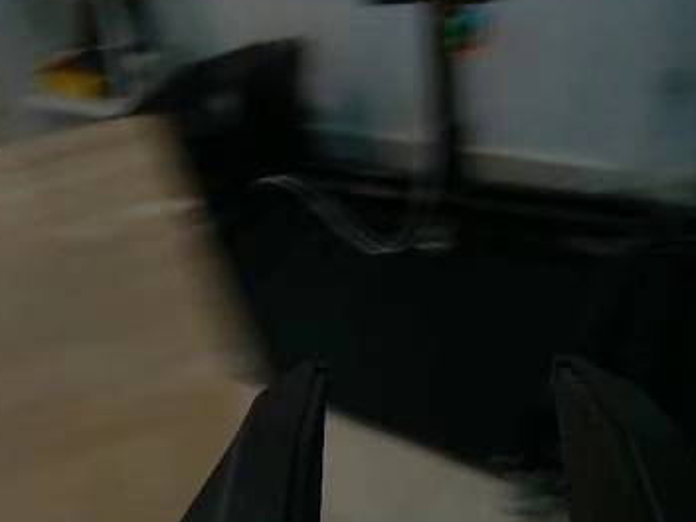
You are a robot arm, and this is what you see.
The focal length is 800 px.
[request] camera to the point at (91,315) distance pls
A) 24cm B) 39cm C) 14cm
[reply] B
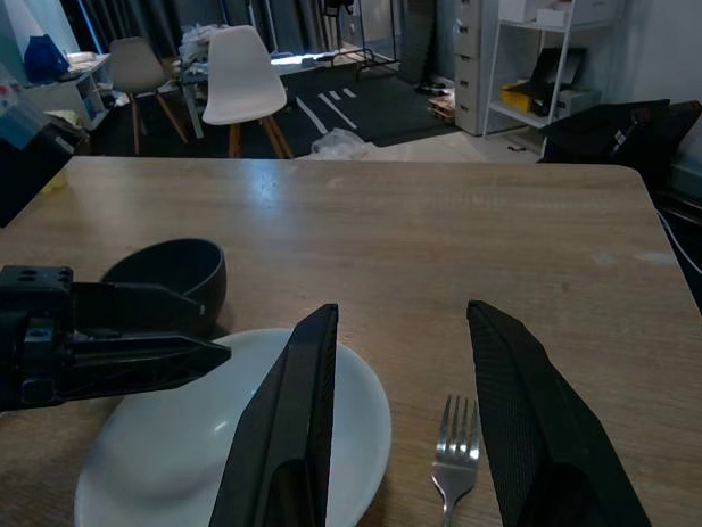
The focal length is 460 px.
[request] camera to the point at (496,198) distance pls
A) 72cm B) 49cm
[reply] B
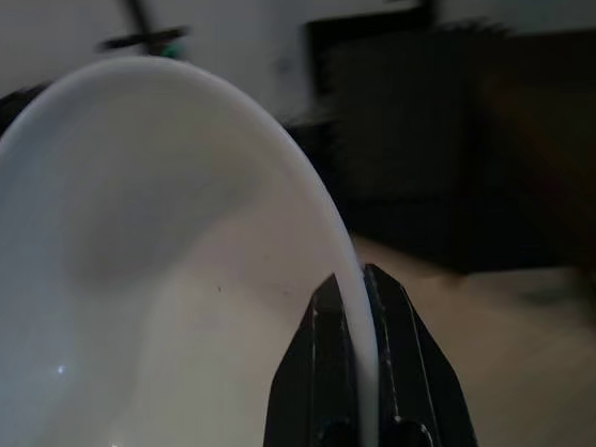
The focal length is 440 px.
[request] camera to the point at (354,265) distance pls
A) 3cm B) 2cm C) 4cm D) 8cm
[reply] D
